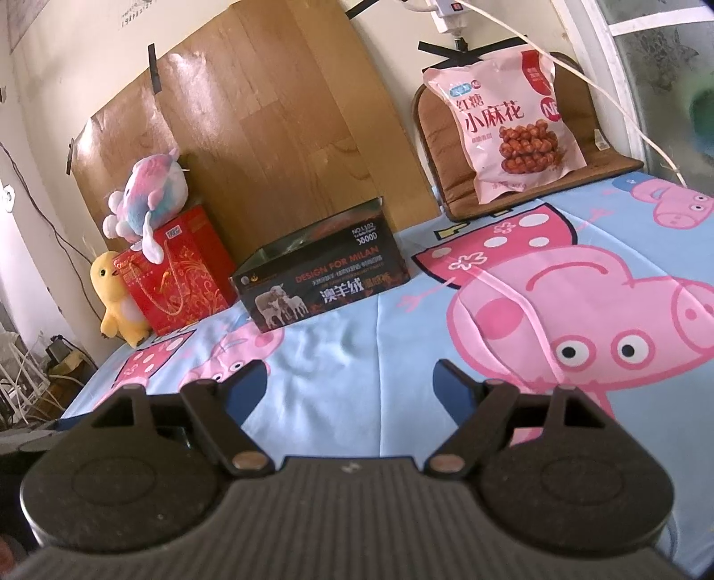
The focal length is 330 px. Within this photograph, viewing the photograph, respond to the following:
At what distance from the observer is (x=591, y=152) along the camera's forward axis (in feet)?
1.461

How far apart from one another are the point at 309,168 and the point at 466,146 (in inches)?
10.71

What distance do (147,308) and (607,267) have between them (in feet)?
2.372

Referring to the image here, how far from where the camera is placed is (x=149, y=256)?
0.502m

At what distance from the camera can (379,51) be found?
1.535 ft

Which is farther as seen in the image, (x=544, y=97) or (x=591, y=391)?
(x=544, y=97)

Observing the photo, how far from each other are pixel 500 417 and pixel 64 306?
0.953 metres

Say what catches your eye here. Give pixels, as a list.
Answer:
- brown cushion [593,164]

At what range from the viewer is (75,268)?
681 millimetres

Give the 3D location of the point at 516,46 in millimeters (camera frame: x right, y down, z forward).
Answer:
(304, -432, 427)

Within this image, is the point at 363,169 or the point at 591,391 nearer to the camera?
the point at 591,391

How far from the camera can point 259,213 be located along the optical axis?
612mm

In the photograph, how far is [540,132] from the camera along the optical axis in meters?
0.397

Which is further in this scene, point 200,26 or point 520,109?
point 200,26

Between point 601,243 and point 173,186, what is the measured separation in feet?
2.045

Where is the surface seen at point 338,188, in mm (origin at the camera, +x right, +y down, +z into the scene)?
(-17, -175, 580)

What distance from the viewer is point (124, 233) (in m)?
0.525

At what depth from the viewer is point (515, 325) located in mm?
223
